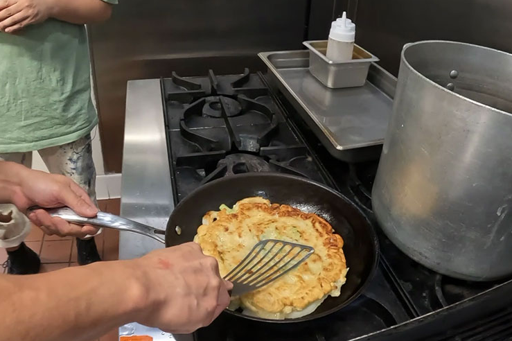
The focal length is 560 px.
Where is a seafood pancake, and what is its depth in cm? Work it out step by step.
Pixel: (276, 225)
Endpoints: (206, 214), (339, 290)
Size in pixels = sqrt((339 - 206)^2 + (290 - 214)^2) = 153 px
Physical size: about 21.7 cm
Distance = focal length * physical size / size in pixels = 560 * 21.7 / 153 = 79.4 cm
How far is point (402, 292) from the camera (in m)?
0.73
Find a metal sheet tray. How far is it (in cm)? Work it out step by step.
Pixel: (337, 107)
Endpoints: (258, 55), (383, 134)
Size in pixels = sqrt((383 - 258)^2 + (134 - 55)^2) = 148 px
Physical size: about 29.4 cm
Distance = focal length * physical size / size in pixels = 560 * 29.4 / 148 = 111.2 cm
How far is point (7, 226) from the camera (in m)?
1.50
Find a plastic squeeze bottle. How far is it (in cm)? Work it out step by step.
Pixel: (341, 39)
Endpoints: (337, 62), (346, 12)
Size in pixels = sqrt((346 - 337)^2 + (62 - 12)^2) = 51 px
Physical size: about 10.2 cm
Distance = focal length * physical size / size in pixels = 560 * 10.2 / 51 = 112.0 cm
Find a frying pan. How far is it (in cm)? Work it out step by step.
Pixel: (275, 193)
Endpoints: (48, 211), (377, 243)
Size in pixels = sqrt((377 - 48)^2 + (243 - 211)^2) = 331 px
Physical size: about 50.8 cm
Distance = focal length * physical size / size in pixels = 560 * 50.8 / 331 = 85.9 cm
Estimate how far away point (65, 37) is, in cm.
128.6
